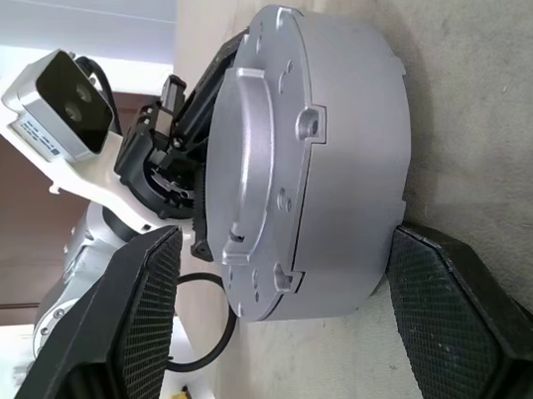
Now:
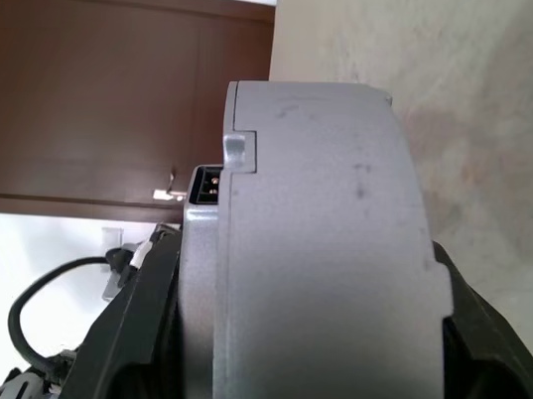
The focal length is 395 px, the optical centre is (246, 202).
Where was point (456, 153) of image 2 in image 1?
hidden
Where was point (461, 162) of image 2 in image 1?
hidden
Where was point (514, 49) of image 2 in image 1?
hidden
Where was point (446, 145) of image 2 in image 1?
hidden
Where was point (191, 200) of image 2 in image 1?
on the gripper
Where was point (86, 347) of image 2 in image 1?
on the gripper
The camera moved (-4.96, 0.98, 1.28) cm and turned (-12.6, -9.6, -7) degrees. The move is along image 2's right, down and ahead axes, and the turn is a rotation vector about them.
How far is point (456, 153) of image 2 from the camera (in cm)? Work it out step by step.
Match in image 1: hidden, so can't triangulate
Depth ≈ 18.3 cm
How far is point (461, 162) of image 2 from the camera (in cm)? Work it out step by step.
Match in image 1: hidden, so can't triangulate
Depth ≈ 17.9 cm
